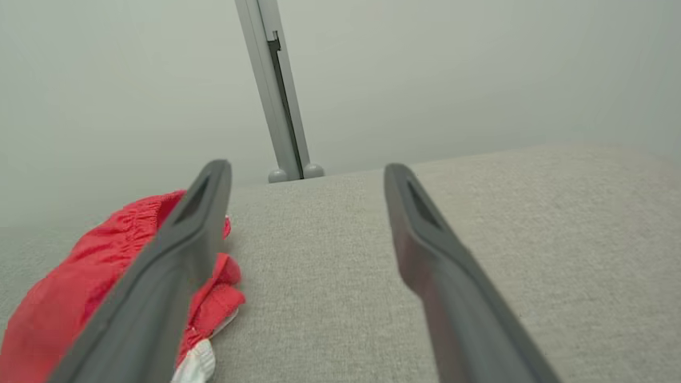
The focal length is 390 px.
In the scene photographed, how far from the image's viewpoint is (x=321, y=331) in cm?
26.0

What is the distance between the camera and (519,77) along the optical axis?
67.3 centimetres

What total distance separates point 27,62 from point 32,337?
2.173 ft

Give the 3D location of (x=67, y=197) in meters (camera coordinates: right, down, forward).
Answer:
(-0.590, 0.015, 0.803)

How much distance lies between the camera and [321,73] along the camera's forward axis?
670 millimetres

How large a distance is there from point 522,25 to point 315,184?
0.452m

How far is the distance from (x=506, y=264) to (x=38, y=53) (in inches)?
32.04

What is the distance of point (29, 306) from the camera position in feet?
0.788

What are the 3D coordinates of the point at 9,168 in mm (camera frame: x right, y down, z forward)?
(-700, -46, 766)

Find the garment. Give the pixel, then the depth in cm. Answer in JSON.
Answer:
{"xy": [75, 301], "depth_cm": 22.5}

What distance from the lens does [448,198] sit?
14.69 inches

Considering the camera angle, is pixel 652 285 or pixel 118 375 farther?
pixel 652 285

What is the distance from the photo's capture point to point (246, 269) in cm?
32.2

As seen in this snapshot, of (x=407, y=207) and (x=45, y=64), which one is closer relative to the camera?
(x=407, y=207)

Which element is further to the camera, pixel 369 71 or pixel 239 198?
pixel 369 71

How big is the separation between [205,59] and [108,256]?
1.608 feet

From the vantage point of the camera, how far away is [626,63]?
658 mm

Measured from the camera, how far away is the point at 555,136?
0.726m
